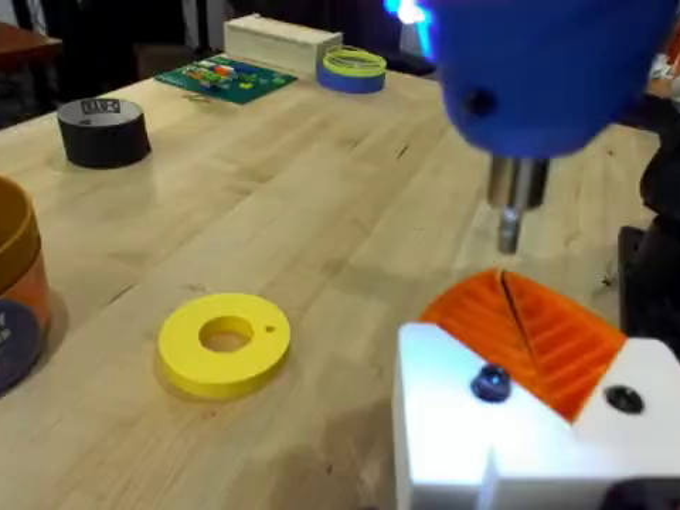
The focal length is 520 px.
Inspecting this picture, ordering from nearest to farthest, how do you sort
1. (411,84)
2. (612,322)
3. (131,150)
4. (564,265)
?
(612,322) < (564,265) < (131,150) < (411,84)

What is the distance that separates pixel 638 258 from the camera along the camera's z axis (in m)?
0.446

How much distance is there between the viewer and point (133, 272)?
44.1cm

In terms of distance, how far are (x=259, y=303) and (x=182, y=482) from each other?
14.0cm

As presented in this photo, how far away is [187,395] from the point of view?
0.342 metres

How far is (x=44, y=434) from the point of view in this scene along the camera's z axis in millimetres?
314

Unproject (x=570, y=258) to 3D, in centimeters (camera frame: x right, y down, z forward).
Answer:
(23.6, 0.4, 51.5)

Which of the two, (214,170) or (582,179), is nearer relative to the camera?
(214,170)

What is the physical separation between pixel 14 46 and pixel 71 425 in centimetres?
122.0

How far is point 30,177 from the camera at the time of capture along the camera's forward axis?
55.1 centimetres

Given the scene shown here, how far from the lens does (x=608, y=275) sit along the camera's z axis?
19.42 inches

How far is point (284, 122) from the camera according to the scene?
0.734 m

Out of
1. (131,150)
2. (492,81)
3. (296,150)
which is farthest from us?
(296,150)

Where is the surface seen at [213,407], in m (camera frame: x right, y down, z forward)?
(-0.081, 0.098, 0.336)

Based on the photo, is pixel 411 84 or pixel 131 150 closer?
pixel 131 150

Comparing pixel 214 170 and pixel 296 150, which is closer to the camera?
pixel 214 170

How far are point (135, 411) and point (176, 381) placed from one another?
2.9 cm

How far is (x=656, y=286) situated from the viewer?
427 millimetres

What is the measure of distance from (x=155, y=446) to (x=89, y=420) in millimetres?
47

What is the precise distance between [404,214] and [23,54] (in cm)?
110.5

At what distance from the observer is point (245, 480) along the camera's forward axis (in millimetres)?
297

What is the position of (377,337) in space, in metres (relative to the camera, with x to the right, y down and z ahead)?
(0.030, 0.064, 0.399)

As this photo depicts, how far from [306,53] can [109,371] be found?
27.89 inches
